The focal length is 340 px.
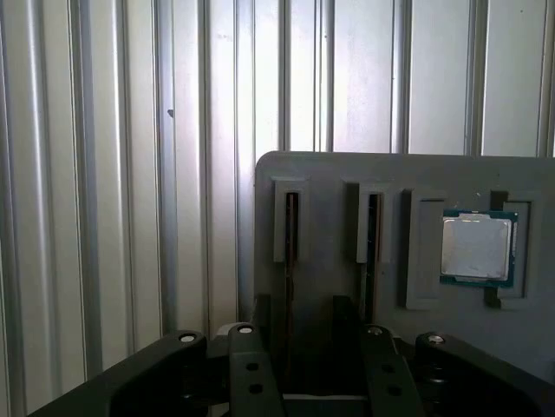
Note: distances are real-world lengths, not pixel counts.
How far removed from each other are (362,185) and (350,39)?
7.8cm

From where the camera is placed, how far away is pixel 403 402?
0.07m

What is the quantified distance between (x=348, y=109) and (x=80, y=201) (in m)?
0.14

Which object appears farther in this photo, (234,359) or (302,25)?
(302,25)

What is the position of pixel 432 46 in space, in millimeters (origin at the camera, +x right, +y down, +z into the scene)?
(78, -84, 172)

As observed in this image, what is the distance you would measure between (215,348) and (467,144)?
0.514 feet

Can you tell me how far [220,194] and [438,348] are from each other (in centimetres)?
11.7

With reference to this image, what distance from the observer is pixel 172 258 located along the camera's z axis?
17.7 cm

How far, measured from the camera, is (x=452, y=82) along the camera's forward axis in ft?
0.57

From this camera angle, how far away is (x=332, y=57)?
0.561ft

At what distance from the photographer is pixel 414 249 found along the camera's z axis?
0.17 meters

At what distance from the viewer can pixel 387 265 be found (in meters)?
0.17

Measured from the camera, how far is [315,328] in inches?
6.78

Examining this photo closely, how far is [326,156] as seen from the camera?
0.546 ft

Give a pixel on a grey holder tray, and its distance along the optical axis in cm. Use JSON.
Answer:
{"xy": [347, 174], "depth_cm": 16.6}

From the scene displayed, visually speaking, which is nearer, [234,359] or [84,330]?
[234,359]

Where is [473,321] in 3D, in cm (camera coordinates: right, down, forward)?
(10.1, 5.6, 17.6)

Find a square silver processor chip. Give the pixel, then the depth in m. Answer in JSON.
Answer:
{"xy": [477, 248], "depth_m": 0.164}
